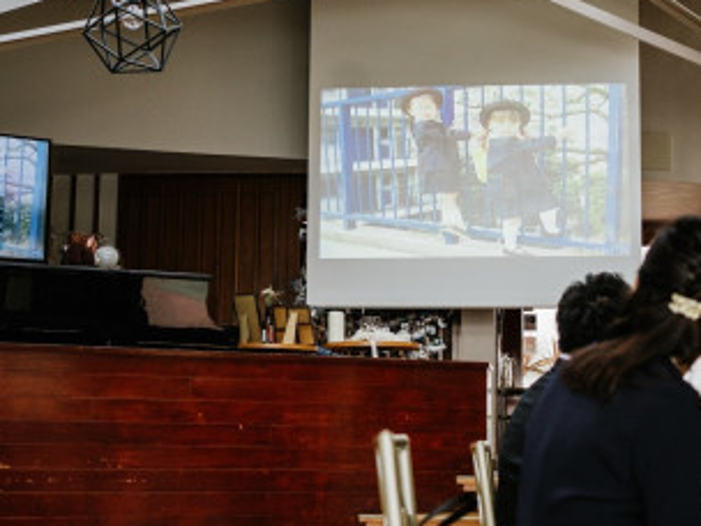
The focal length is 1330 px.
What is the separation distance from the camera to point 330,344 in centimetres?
936

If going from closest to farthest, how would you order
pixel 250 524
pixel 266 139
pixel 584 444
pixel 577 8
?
1. pixel 584 444
2. pixel 250 524
3. pixel 577 8
4. pixel 266 139

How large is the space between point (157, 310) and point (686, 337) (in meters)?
5.65

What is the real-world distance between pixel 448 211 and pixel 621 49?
1.77m

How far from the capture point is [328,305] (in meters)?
9.79

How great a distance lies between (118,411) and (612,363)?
4.79 metres

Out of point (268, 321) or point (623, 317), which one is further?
point (268, 321)

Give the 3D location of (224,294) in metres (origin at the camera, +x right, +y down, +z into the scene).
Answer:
(-1.09, 0.27, 11.59)

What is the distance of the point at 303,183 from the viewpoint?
11.7 metres

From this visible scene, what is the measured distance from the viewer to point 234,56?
11.0 meters

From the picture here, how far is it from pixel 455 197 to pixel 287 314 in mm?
1517

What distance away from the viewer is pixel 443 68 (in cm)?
998

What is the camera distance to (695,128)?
37.0ft

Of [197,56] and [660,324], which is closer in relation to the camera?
[660,324]

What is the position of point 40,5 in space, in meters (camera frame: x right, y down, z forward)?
(-2.42, -2.01, 10.50)

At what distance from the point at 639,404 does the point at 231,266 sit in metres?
9.89

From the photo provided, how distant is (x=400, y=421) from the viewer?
23.4 ft

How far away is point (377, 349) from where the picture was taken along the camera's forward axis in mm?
9309

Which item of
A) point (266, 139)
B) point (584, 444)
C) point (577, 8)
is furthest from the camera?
point (266, 139)

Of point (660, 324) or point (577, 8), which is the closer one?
point (660, 324)

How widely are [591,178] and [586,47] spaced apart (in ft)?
3.36

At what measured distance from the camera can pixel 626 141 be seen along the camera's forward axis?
9609mm

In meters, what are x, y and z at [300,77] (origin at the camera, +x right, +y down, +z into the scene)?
(-0.41, -1.53, 10.97)
